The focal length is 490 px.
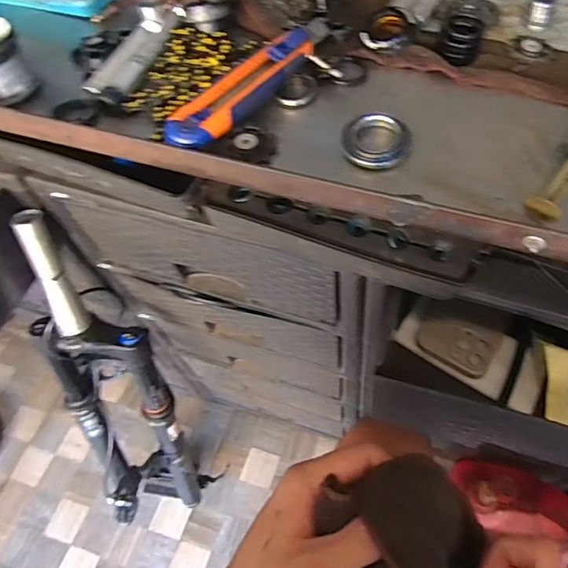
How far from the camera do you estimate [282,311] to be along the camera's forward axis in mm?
599

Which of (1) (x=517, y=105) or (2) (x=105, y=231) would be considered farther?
(2) (x=105, y=231)

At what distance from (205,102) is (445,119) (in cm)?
18.0

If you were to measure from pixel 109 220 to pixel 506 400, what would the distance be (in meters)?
0.463

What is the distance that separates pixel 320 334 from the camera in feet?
2.052

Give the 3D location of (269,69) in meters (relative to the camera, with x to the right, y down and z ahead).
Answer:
(-0.010, -0.166, 0.364)

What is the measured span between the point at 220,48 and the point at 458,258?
0.866ft

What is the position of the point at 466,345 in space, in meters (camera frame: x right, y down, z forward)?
(0.194, 0.063, 0.504)

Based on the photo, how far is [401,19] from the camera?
38.3cm

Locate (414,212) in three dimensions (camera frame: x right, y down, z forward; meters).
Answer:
(0.084, -0.046, 0.299)

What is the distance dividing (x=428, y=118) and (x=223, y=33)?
0.198m

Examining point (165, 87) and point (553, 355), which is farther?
point (553, 355)

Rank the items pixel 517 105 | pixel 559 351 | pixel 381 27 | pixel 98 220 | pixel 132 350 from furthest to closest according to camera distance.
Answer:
pixel 132 350 → pixel 98 220 → pixel 559 351 → pixel 381 27 → pixel 517 105

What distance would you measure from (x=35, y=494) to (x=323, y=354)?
2.693 ft

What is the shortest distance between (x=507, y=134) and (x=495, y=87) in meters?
0.051

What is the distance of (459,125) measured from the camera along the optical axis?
13.65 inches

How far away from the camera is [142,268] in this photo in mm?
640

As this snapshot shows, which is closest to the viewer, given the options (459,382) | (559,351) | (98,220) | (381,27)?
(381,27)

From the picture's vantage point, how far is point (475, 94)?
358mm

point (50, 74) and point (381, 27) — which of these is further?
point (50, 74)

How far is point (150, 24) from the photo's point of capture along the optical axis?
43.0 cm

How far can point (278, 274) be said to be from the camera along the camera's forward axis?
0.516 metres

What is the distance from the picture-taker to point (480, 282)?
40.5cm
